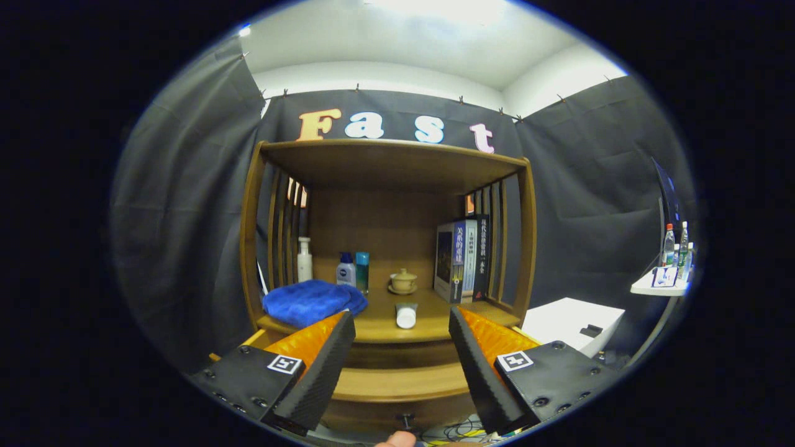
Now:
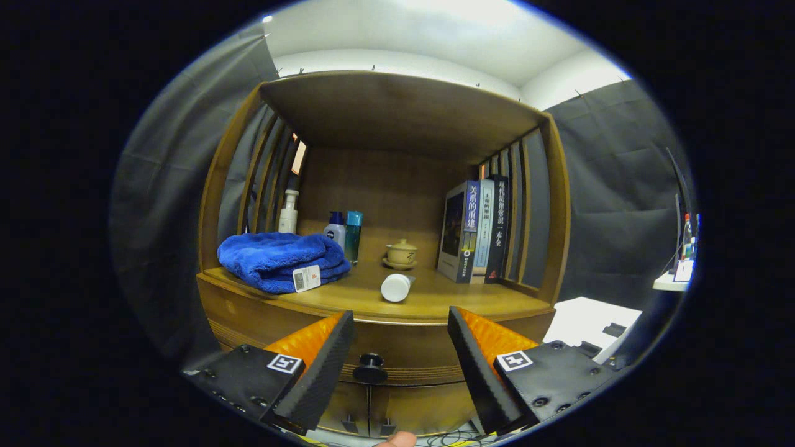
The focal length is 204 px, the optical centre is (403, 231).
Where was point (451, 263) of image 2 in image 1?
[445, 288]
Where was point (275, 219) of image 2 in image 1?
[294, 263]
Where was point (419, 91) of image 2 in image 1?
[410, 155]
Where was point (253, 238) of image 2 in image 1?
[289, 290]
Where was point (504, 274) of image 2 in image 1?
[488, 293]
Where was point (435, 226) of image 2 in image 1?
[429, 254]
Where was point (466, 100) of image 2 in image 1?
[451, 159]
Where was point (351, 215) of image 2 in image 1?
[359, 255]
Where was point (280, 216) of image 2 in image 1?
[298, 260]
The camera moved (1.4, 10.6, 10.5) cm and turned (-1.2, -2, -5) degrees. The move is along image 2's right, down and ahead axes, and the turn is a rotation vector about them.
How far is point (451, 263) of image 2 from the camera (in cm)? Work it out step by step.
Same point in image 1: (445, 288)
Lens distortion: too large to triangulate
Estimated depth ≈ 46.1 cm
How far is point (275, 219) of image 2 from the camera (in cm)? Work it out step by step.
Same point in image 1: (294, 263)
Lens distortion: too large to triangulate
Estimated depth ≈ 45.0 cm
